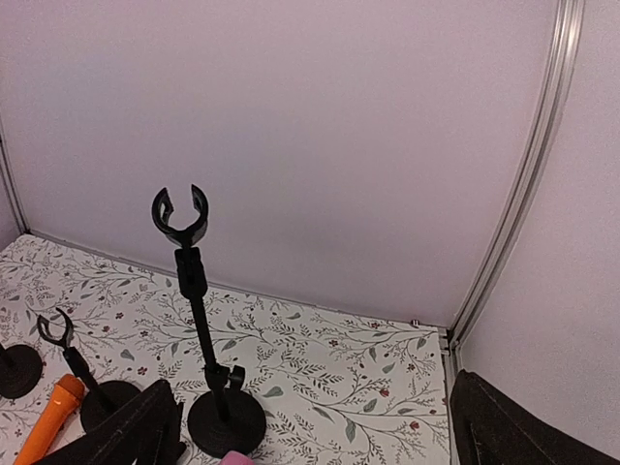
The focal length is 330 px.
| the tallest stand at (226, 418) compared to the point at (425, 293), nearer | The tallest stand at (226, 418) |
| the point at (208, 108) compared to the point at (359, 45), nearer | The point at (359, 45) |
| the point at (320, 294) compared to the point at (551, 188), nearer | The point at (551, 188) |
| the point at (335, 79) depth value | 0.43 metres |
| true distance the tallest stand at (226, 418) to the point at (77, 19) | 0.73 metres |
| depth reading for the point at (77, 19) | 0.43 metres |
